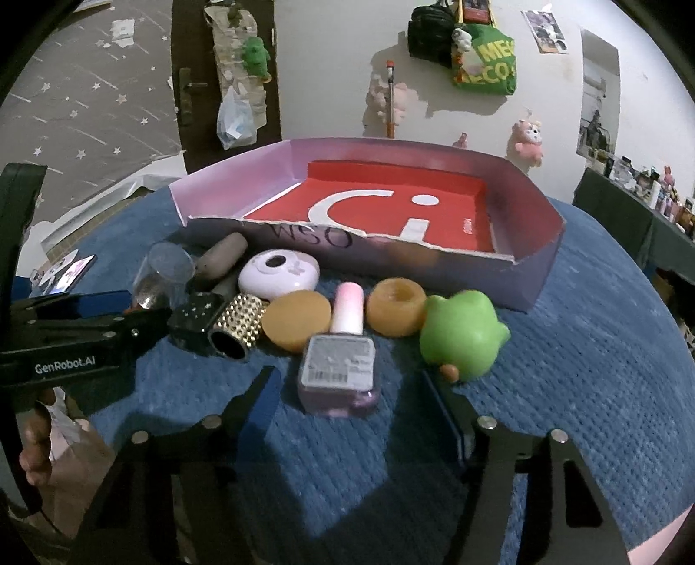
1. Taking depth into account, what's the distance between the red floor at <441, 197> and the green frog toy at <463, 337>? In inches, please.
Close to 9.8 in.
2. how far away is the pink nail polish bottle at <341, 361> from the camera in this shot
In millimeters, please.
That's 108 mm.
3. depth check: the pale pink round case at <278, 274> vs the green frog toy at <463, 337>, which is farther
The pale pink round case.
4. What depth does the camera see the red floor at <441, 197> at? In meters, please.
The red floor at <441, 197> sits about 0.296 m away.
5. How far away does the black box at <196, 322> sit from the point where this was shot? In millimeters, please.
Its depth is about 130 mm.
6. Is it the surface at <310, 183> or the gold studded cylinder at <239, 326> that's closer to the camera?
The gold studded cylinder at <239, 326> is in front.
